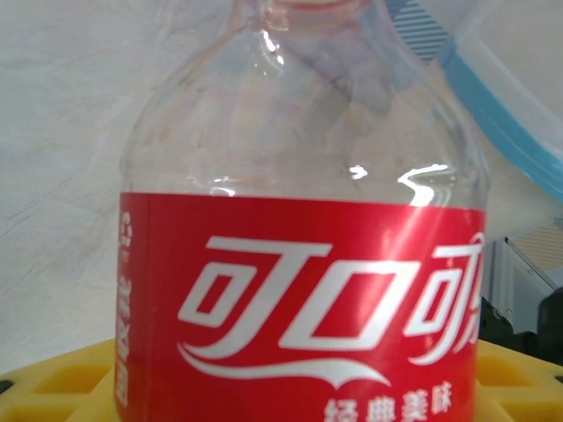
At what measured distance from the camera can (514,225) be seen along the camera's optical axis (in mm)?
383

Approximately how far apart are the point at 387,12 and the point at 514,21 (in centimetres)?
29.2

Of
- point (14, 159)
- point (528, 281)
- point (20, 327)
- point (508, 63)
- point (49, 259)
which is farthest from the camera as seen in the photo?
point (528, 281)

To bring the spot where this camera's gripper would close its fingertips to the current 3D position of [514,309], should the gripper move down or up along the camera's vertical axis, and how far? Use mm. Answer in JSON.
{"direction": "down", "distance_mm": 115}

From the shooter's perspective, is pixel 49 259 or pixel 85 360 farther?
pixel 49 259

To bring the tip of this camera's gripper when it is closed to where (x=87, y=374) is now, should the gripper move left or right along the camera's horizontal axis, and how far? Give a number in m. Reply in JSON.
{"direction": "left", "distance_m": 0.036}

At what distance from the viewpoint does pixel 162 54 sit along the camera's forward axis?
41.5 cm

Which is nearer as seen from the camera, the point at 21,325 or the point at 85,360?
the point at 85,360

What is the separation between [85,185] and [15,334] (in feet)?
0.398

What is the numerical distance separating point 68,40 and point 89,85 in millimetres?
62

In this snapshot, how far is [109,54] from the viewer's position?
0.371 m

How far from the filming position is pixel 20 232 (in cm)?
24.3

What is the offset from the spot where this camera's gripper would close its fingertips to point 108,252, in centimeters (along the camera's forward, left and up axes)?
(17.4, 13.1, 0.4)

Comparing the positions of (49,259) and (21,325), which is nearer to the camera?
(21,325)

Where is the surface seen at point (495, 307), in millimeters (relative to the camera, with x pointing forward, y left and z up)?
(499, -320, -139)

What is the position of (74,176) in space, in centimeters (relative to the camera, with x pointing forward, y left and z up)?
(28.4, 16.7, 3.0)

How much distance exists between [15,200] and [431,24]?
0.582m

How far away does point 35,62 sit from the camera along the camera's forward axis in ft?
1.049

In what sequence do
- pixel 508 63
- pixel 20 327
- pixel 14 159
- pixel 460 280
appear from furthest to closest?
1. pixel 508 63
2. pixel 14 159
3. pixel 20 327
4. pixel 460 280

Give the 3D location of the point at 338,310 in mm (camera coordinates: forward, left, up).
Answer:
(50, -9, -14)

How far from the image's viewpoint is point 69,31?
1.180 ft

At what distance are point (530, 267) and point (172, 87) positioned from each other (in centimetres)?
68.1

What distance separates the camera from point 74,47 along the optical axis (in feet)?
1.155

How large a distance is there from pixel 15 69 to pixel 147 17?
19.0 cm

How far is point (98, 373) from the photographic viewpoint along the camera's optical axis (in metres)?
0.065

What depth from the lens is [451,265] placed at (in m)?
0.056

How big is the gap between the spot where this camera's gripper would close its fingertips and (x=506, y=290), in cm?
58.8
